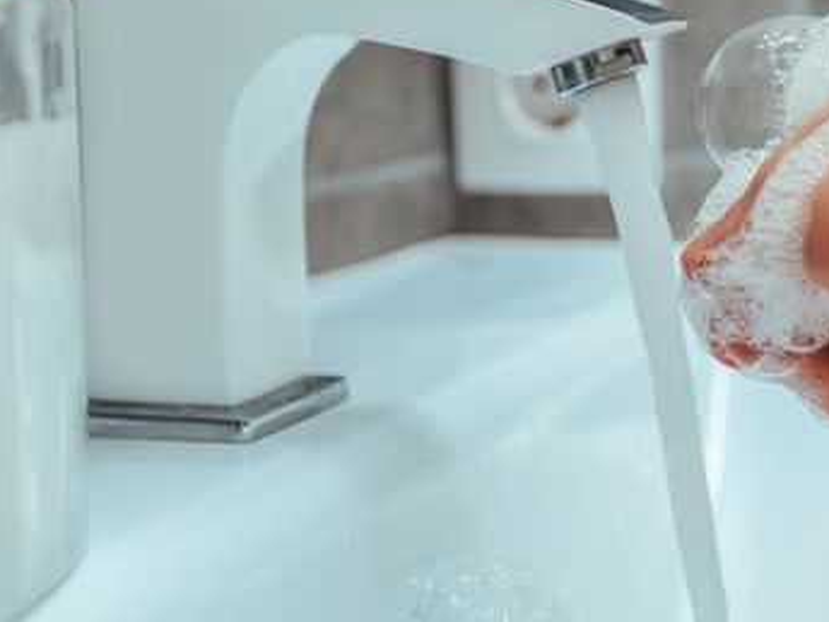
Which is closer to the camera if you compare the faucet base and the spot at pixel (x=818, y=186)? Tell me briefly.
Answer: the spot at pixel (x=818, y=186)
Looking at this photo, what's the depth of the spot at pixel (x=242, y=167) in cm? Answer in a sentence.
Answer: It's roughly 70.8 centimetres from the lens.
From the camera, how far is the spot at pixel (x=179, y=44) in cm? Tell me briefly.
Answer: Somewhere near 69.9 centimetres.
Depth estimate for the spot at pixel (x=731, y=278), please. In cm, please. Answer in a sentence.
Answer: I'd estimate 61.5 centimetres.
